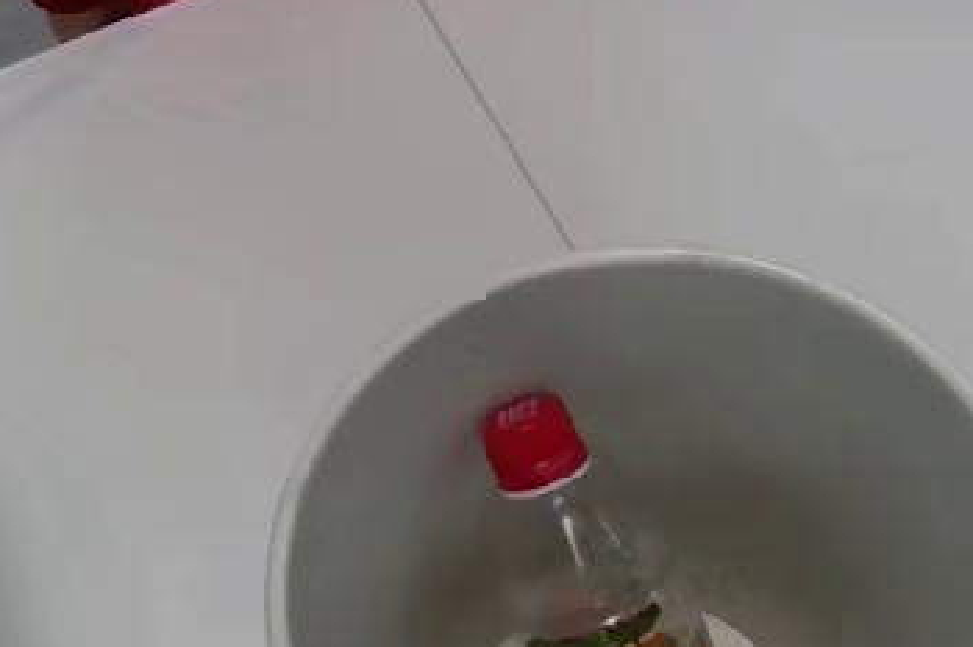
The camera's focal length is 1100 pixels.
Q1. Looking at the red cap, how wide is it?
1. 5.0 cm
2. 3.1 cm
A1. 2

